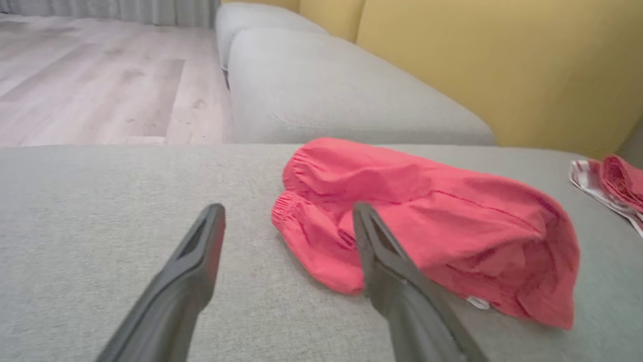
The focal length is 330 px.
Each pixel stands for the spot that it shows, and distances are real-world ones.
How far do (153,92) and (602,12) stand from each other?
64.43 inches

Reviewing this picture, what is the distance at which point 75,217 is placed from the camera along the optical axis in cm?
25.6

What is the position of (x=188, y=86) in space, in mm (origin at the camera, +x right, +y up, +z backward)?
(-713, 509, -1676)

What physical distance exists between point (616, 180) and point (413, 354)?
52.3 cm

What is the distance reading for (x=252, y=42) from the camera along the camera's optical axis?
1180 mm

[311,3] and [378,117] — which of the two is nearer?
[378,117]

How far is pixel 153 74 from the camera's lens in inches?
69.13

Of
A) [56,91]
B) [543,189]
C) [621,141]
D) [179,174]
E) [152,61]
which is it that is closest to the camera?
[179,174]

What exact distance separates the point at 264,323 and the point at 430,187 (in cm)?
14.7

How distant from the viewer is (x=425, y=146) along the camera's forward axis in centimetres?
54.9

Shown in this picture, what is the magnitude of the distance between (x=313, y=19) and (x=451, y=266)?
90.72 inches

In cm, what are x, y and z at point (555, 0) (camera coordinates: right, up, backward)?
(50.8, 39.3, -74.0)

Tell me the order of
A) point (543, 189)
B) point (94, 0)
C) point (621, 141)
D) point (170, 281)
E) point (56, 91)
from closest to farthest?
point (170, 281), point (543, 189), point (621, 141), point (56, 91), point (94, 0)

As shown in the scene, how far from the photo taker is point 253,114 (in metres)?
0.755

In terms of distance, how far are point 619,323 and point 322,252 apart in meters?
0.250

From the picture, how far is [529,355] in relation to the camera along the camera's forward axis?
9.11 inches

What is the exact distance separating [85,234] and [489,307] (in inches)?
12.81

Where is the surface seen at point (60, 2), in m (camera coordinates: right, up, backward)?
(-2.458, 1.703, -2.756)

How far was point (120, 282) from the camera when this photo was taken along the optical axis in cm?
21.1

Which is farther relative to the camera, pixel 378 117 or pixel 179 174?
pixel 378 117

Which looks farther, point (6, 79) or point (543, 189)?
point (6, 79)

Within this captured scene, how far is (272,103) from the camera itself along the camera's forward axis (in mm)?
698

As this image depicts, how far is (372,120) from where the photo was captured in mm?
682
